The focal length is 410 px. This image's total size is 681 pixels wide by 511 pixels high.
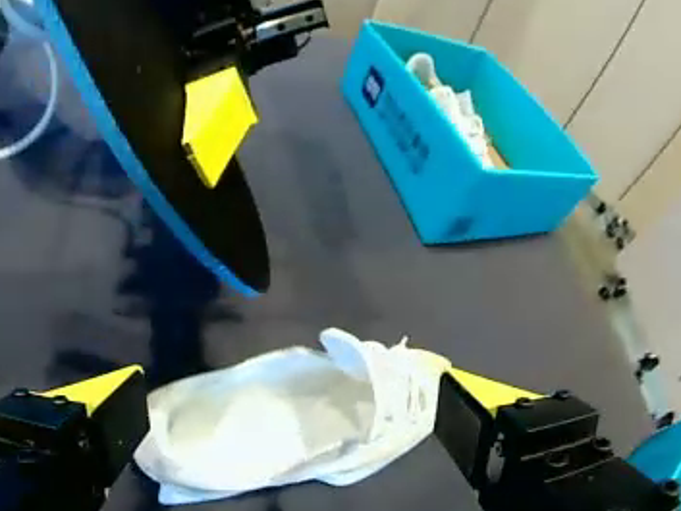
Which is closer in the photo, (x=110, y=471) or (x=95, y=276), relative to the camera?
(x=110, y=471)

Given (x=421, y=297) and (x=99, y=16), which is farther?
(x=421, y=297)

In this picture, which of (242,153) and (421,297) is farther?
(242,153)

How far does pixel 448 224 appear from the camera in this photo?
0.50 metres

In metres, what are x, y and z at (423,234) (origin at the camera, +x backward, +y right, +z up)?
(-0.528, 0.109, 0.027)

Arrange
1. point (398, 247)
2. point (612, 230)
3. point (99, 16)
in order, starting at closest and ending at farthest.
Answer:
point (99, 16) < point (398, 247) < point (612, 230)

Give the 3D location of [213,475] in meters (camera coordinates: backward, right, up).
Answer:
(-0.224, -0.077, -0.142)

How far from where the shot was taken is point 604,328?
1.858ft

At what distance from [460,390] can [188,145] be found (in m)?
0.11

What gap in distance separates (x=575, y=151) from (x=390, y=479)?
56.4 cm

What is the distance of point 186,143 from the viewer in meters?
0.12

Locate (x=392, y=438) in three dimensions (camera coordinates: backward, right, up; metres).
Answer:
(-0.315, 0.046, -0.153)

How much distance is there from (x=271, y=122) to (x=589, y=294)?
0.59 meters

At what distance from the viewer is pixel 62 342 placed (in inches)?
11.92

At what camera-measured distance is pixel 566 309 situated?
1.827ft

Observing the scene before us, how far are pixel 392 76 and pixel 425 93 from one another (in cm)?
8.4

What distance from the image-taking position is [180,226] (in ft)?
0.34

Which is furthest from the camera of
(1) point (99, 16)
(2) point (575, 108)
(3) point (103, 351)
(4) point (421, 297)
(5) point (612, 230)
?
(5) point (612, 230)

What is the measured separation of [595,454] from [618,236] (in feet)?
9.71

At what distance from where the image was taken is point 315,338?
401 mm

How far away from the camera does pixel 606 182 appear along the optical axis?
2.31 metres

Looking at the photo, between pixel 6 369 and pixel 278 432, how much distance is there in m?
0.25

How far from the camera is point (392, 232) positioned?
52.5 centimetres
